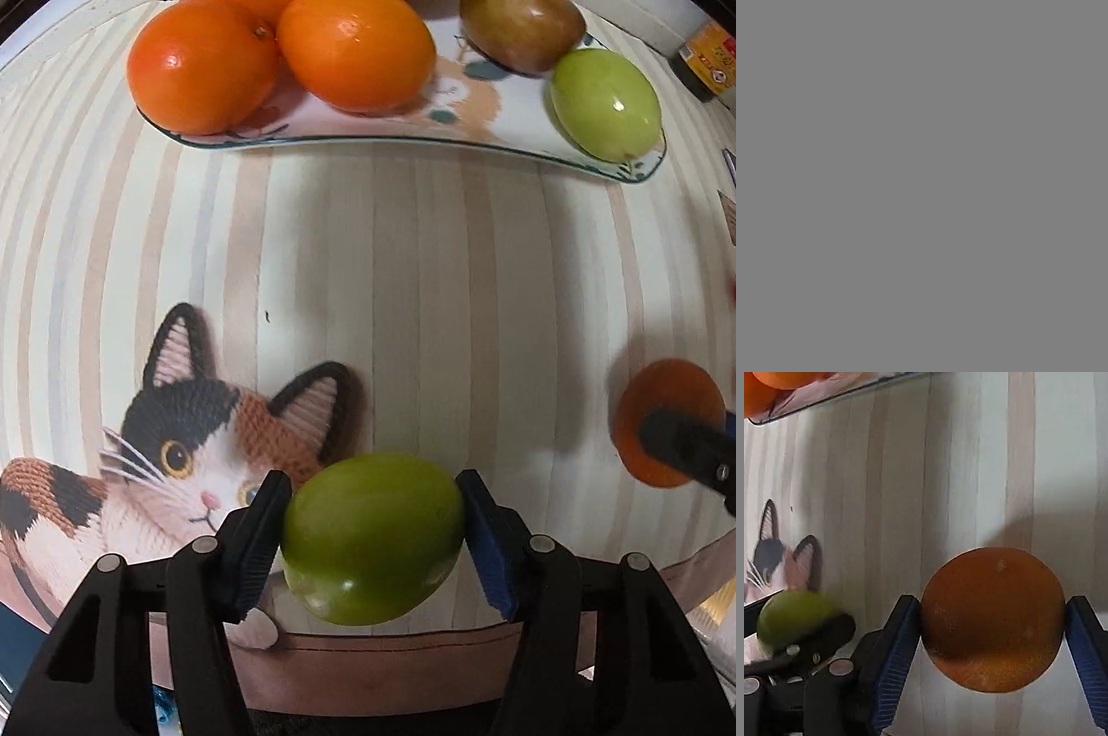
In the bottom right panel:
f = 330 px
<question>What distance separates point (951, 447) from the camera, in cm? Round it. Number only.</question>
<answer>16</answer>
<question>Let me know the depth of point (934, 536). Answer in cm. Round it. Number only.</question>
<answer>16</answer>
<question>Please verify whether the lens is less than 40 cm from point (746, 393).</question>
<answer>yes</answer>
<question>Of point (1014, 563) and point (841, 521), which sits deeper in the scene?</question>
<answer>point (841, 521)</answer>
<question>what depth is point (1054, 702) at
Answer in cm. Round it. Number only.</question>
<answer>14</answer>
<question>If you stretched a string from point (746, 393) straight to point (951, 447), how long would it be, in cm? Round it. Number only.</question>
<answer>15</answer>
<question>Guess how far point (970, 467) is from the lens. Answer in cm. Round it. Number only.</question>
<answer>15</answer>
